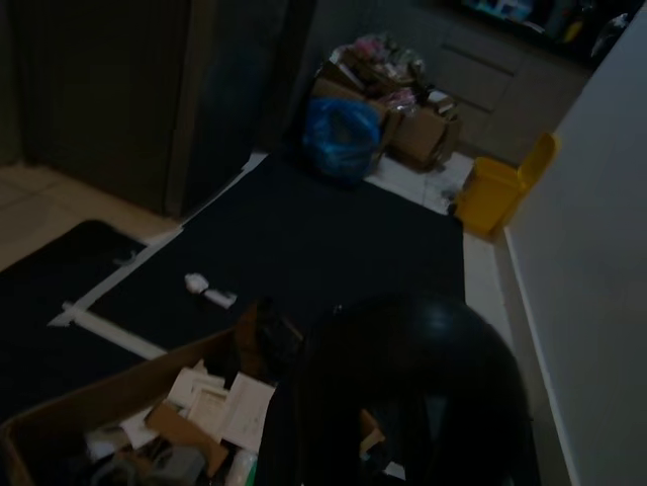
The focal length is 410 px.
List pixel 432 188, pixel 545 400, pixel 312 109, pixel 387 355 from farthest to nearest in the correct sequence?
pixel 432 188
pixel 312 109
pixel 545 400
pixel 387 355

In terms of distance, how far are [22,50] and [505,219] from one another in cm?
161.2

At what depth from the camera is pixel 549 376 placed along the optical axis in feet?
3.189

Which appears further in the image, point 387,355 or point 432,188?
point 432,188

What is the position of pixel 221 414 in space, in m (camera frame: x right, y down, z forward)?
(-0.154, 0.261, 0.603)

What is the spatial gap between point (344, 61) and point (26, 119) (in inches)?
44.99

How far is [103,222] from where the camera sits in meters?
1.055

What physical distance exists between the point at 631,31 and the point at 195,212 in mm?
1494

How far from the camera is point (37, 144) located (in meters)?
1.105

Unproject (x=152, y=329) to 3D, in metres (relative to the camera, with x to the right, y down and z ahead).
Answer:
(-0.364, 0.190, 0.853)

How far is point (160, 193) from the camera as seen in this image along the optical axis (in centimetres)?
109.3

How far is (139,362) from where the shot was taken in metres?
0.784

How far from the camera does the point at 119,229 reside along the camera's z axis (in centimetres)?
105.4

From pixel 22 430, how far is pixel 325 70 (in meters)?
1.545

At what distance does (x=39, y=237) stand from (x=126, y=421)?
0.572 meters

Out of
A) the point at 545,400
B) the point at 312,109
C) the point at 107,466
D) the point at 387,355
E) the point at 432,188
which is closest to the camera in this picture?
the point at 387,355

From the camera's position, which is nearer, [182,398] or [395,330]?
[395,330]

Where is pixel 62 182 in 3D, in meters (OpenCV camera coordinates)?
(-0.728, -0.154, 1.122)

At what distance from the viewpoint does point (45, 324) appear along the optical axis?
79.0 cm

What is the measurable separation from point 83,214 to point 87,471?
2.276 ft

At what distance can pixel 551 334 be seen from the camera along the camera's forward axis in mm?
1035

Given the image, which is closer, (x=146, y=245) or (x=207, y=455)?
(x=207, y=455)

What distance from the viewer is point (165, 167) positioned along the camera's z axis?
1.046 metres
